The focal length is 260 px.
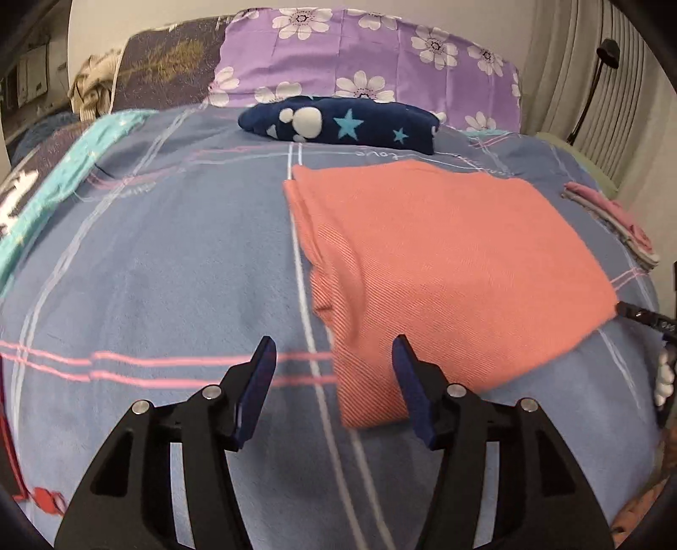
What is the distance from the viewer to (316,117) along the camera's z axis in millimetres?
407

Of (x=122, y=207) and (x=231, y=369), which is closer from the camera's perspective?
(x=231, y=369)

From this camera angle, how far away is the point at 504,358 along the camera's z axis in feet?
0.432

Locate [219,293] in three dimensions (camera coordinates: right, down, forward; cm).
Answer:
(-7.7, 1.2, 15.9)

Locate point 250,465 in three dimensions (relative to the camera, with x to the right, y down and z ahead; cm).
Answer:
(-4.3, 9.7, 9.9)

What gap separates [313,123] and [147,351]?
44.2cm

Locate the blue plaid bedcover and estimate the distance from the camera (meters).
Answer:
(161, 262), 0.174 meters

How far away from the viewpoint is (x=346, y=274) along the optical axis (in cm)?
16.5

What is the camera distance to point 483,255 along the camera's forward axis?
0.191 metres

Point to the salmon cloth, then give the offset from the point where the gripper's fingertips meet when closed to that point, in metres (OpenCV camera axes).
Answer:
(444, 271), offset (0.080, -0.037, 0.045)

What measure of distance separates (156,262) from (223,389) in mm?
154

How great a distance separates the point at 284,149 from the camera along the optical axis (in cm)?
32.7

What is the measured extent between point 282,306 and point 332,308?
3.1 centimetres

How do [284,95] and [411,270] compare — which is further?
[284,95]

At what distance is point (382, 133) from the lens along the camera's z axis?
388 millimetres

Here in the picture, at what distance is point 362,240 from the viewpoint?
0.191 m

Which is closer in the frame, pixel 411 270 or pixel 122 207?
pixel 411 270

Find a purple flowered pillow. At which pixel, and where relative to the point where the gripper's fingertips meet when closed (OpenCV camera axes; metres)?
(372,64), offset (0.154, -0.887, 0.646)

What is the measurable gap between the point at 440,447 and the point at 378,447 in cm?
5.9

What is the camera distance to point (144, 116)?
1.339 feet
